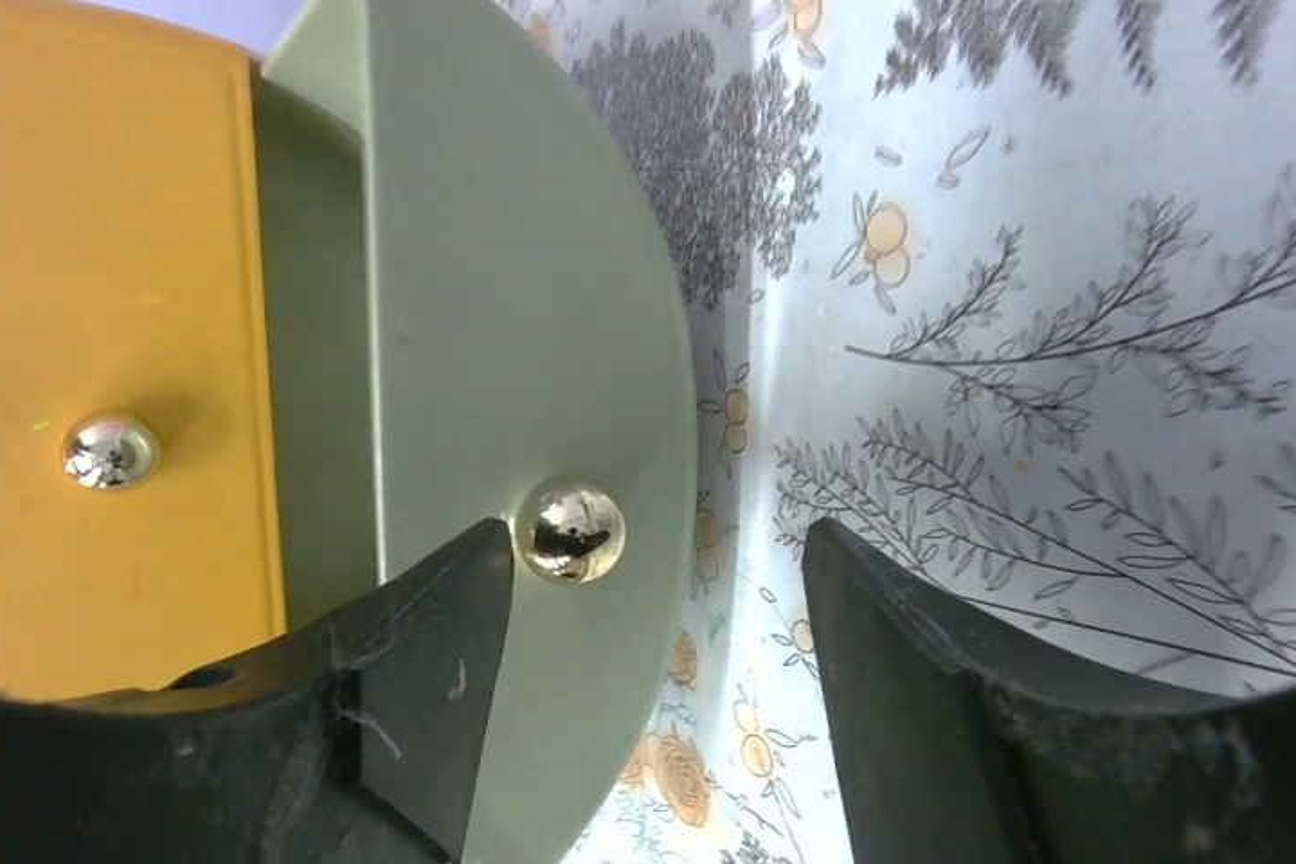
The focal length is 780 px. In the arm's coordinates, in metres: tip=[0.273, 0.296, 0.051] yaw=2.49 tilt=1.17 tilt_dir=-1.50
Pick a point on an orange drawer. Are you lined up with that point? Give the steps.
Orange drawer: pixel (90, 270)
Going straight down, the gripper lands at: (830, 509)
Gap right in the picture ≈ -0.132 m
Gap up in the picture ≈ 0.058 m
Picture right, in the arm's axes = (cos(yaw), sin(yaw)) = (cos(2.49), sin(2.49)) = (-0.795, 0.606)
Picture up, in the arm's axes = (-sin(yaw), cos(yaw)) = (-0.606, -0.795)
Move = gap right × picture right + gap up × picture up = -0.132 × (-0.795, 0.606) + 0.058 × (-0.606, -0.795) = (0.070, -0.126) m
New position = tip + move = (0.273, 0.296) + (0.070, -0.126) = (0.343, 0.170) m
Length of the move = √(0.070² + (-0.126)²) = 0.144 m
Lined up (within 0.02 m)? 0.144 ≥ 0.02, so no
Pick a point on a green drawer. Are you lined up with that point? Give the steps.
Green drawer: pixel (503, 324)
Going straight down, the gripper lands at: (830, 509)
Gap right in the picture ≈ -0.020 m
Gap up in the picture ≈ 0.040 m
Picture right, in the arm's axes = (cos(yaw), sin(yaw)) = (cos(2.49), sin(2.49)) = (-0.795, 0.606)
Picture up, in the arm's axes = (-sin(yaw), cos(yaw)) = (-0.606, -0.795)
Move = gap right × picture right + gap up × picture up = -0.020 × (-0.795, 0.606) + 0.040 × (-0.606, -0.795) = (-0.008, -0.044) m
New position = tip + move = (0.273, 0.296) + (-0.008, -0.044) = (0.265, 0.252) m
Length of the move = √((-0.008)² + (-0.044)²) = 0.045 m
Lined up (within 0.02 m)? 0.045 ≥ 0.02, so no
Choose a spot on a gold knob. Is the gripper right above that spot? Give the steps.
Gold knob: pixel (571, 530)
Going straight down, the gripper lands at: (830, 509)
Gap right in the picture ≈ -0.017 m
Gap up in the picture ≈ -0.001 m
Picture right, in the arm's axes = (cos(yaw), sin(yaw)) = (cos(2.49), sin(2.49)) = (-0.795, 0.606)
Picture up, in the arm's axes = (-sin(yaw), cos(yaw)) = (-0.606, -0.795)
Move = gap right × picture right + gap up × picture up = -0.017 × (-0.795, 0.606) + (-0.001) × (-0.606, -0.795) = (0.014, -0.010) m
New position = tip + move = (0.273, 0.296) + (0.014, -0.010) = (0.287, 0.286) m
Length of the move = √(0.014² + (-0.010)²) = 0.017 m
Lined up (within 0.02 m)? 0.017 < 0.02, so yes
